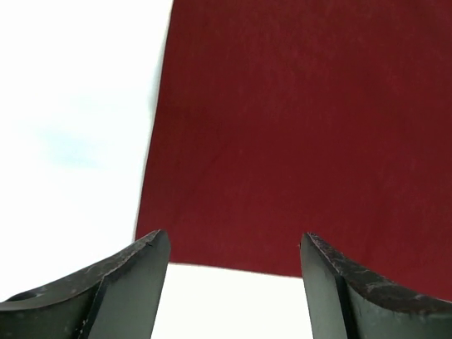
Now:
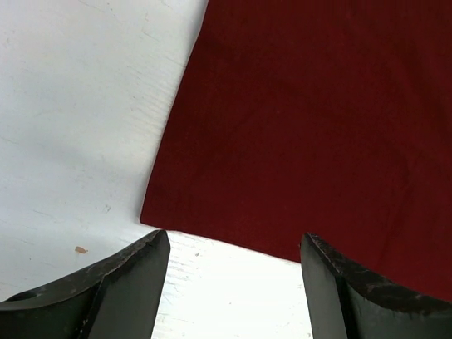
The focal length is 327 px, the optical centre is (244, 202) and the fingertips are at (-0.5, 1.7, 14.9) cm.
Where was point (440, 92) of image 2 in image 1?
[404, 104]
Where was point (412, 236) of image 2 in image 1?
[394, 241]
